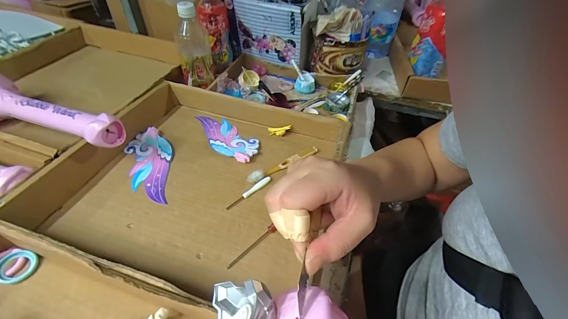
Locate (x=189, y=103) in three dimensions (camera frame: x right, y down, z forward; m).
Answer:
(-0.194, -0.116, 0.543)

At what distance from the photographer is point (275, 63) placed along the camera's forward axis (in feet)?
2.065

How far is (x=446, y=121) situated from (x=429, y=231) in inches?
22.67

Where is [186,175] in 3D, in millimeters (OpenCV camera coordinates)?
(-158, 26, 429)

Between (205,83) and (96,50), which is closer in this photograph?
(205,83)

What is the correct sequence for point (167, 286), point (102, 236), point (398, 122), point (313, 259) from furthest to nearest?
point (398, 122) > point (102, 236) > point (167, 286) > point (313, 259)

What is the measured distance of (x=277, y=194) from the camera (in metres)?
0.191

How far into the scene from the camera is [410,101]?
63.2 cm

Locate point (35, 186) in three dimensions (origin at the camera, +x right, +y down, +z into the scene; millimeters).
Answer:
(-324, 35, 344)

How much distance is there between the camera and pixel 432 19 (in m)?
0.612

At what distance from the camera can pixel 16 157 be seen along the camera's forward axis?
37.0 cm

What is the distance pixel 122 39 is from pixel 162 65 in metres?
0.118

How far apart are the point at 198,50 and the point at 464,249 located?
1.891ft

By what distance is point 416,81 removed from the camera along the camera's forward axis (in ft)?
1.972

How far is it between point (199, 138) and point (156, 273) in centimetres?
24.4

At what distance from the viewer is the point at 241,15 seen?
1.842 ft

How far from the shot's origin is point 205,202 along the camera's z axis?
1.284ft

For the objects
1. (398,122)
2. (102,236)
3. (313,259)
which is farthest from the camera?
(398,122)

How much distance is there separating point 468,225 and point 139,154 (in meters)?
0.472

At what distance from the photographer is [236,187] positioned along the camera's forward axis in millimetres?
411

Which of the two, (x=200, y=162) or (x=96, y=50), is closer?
(x=200, y=162)

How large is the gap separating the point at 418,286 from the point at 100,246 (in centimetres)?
41.4

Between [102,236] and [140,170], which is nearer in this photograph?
[102,236]
